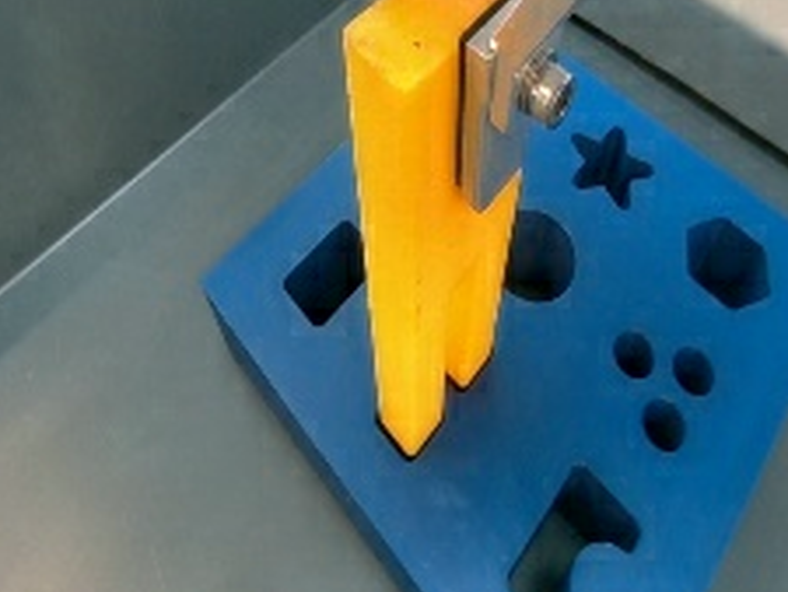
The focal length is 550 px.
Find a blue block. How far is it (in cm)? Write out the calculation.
Pixel: (565, 527)
Edges: (371, 540), (749, 190)
Span in pixels = sqrt((749 - 371)^2 + (540 - 190)^2) = 515 px
Physical span: about 23.5 cm
Depth = focal length * physical span / span in pixels = 550 * 23.5 / 515 = 25.1 cm
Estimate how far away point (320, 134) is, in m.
0.377
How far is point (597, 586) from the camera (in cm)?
20.5
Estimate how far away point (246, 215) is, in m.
0.346
